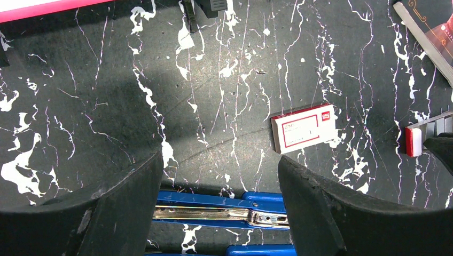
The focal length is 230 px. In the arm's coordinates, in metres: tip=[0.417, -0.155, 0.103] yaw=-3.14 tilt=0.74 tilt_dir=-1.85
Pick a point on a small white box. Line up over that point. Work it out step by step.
Small white box: at (304, 127)
Where the gripper would land: (199, 134)
Error right in the picture ≈ 0.109 m
Error up in the picture ≈ 0.004 m
Picture right, in the arm's axes = (cos(yaw), sin(yaw)) = (cos(-3.14), sin(-3.14)) = (-1.000, -0.002)
Picture up, in the arm's axes = (-sin(yaw), cos(yaw)) = (0.002, -1.000)
Move = error right × picture right + error up × picture up = 0.109 × (-1.000, -0.002) + 0.004 × (0.002, -1.000) = (-0.109, -0.004) m
New position = tip + move = (0.417, -0.155) + (-0.109, -0.004) = (0.308, -0.159) m
Distance to move = √((-0.109)² + (-0.004)²) = 0.109 m
Lined up before moving (within 0.02 m)? 0.109 ≥ 0.02, so no
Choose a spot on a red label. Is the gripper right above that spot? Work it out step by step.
Red label: at (326, 114)
Where the gripper would land: (199, 134)
Error right in the picture ≈ 0.134 m
Error up in the picture ≈ 0.018 m
Picture right, in the arm's axes = (cos(yaw), sin(yaw)) = (cos(-3.14), sin(-3.14)) = (-1.000, -0.002)
Picture up, in the arm's axes = (-sin(yaw), cos(yaw)) = (0.002, -1.000)
Move = error right × picture right + error up × picture up = 0.134 × (-1.000, -0.002) + 0.018 × (0.002, -1.000) = (-0.134, -0.018) m
New position = tip + move = (0.417, -0.155) + (-0.134, -0.018) = (0.283, -0.173) m
Distance to move = √((-0.134)² + (-0.018)²) = 0.135 m
Lined up (within 0.02 m)? 0.135 ≥ 0.02, so no
